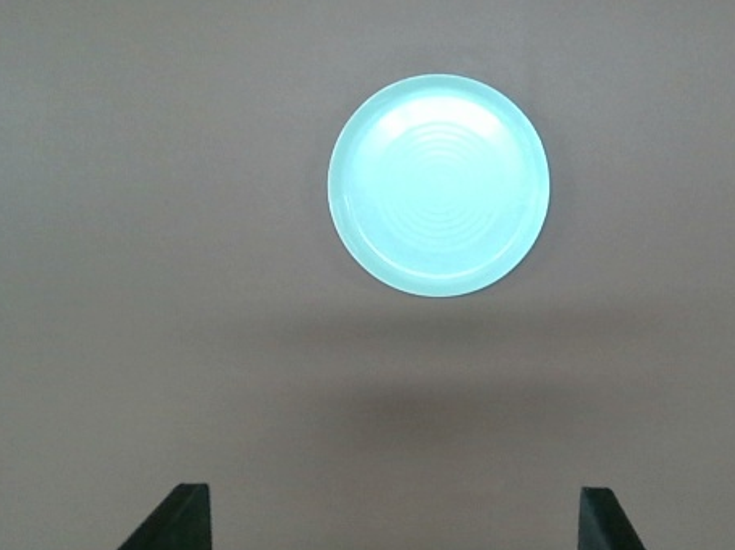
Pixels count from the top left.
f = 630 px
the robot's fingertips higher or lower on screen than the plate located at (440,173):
lower
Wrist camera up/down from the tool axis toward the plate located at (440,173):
up
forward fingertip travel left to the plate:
0.380 m
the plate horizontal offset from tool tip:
right by 0.013 m
